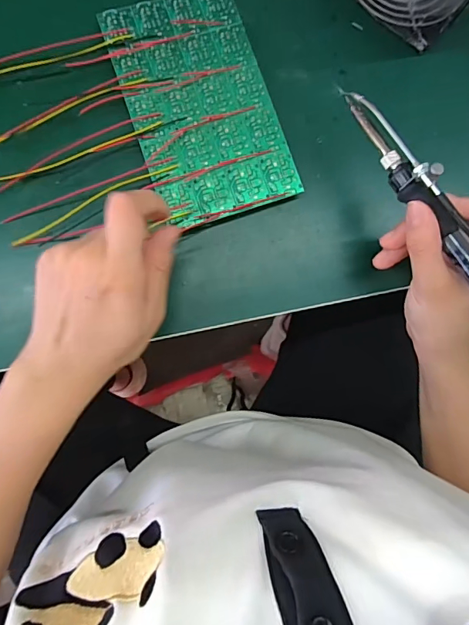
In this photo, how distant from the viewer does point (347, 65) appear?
338 millimetres

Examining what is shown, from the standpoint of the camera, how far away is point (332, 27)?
33.2 cm

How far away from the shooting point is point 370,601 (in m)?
0.198

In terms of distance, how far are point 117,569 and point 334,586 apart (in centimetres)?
9.9

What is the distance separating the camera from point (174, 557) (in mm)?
210

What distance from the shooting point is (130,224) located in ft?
0.772

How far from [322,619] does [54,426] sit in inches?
6.81

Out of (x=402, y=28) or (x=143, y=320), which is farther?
(x=402, y=28)

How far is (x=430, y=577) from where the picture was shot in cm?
20.3

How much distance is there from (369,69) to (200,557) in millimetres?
359

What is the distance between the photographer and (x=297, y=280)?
324 mm

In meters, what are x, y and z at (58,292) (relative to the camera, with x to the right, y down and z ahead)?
(-0.099, -0.013, 0.253)

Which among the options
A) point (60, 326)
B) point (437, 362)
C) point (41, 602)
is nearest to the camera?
point (41, 602)

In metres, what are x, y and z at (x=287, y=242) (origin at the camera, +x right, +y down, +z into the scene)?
(0.040, -0.054, 0.326)

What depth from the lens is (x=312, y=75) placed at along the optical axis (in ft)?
1.090

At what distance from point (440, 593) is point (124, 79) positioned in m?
0.348

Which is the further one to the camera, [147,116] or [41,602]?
[147,116]

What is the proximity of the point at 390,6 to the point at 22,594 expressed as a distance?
1.436 ft

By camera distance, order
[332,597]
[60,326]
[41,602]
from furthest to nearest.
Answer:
[60,326]
[41,602]
[332,597]

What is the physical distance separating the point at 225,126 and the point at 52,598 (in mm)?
291

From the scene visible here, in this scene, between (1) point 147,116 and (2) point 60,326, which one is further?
(1) point 147,116

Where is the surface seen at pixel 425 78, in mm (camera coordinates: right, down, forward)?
(161, -199, 350)

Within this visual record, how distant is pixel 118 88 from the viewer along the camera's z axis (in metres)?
0.307
